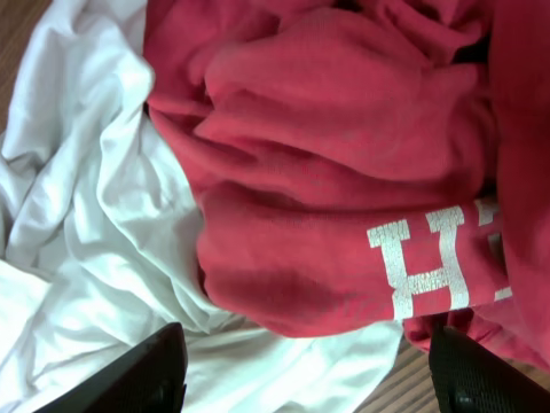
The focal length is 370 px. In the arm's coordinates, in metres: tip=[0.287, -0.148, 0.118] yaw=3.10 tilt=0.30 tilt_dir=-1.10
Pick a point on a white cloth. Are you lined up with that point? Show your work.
White cloth: pixel (88, 218)
Spot straight below the gripper: (335, 275)
Gap right in the image ≈ -0.161 m
Gap up in the image ≈ 0.002 m
Image right, in the arm's axes = (cos(yaw), sin(yaw)) = (cos(3.10), sin(3.10)) = (-0.999, 0.042)
Image up, in the arm's axes = (-sin(yaw), cos(yaw)) = (-0.042, -0.999)
Move = gap right * image right + gap up * image up = -0.161 * (-0.999, 0.042) + 0.002 * (-0.042, -0.999) = (0.161, -0.009) m
Target = tip + move = (0.287, -0.148) + (0.161, -0.009) = (0.448, -0.157) m
Length of the move = sqrt(0.161^2 + (-0.009)^2) = 0.161 m
Lined up (within 0.02 m)? 0.161 >= 0.02, so no
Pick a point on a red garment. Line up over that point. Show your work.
Red garment: pixel (344, 135)
Spot straight below the gripper: (335, 275)
Gap right in the image ≈ 0.002 m
Gap up in the image ≈ 0.052 m
Image right, in the arm's axes = (cos(yaw), sin(yaw)) = (cos(3.10), sin(3.10)) = (-0.999, 0.042)
Image up, in the arm's axes = (-sin(yaw), cos(yaw)) = (-0.042, -0.999)
Move = gap right * image right + gap up * image up = 0.002 * (-0.999, 0.042) + 0.052 * (-0.042, -0.999) = (-0.004, -0.052) m
Target = tip + move = (0.287, -0.148) + (-0.004, -0.052) = (0.283, -0.200) m
Length of the move = sqrt((-0.004)^2 + (-0.052)^2) = 0.052 m
Lined up to begin with (within 0.02 m)? 0.052 >= 0.02, so no
